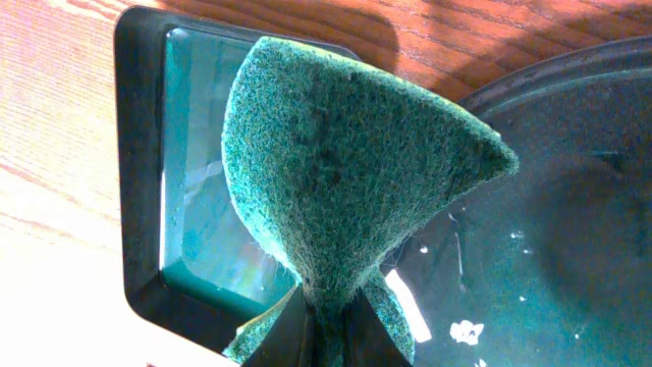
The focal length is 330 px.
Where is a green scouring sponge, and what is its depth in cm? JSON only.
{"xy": [354, 152], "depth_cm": 7.8}
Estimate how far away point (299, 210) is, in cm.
7.9
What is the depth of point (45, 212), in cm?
37.5
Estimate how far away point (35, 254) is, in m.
0.41
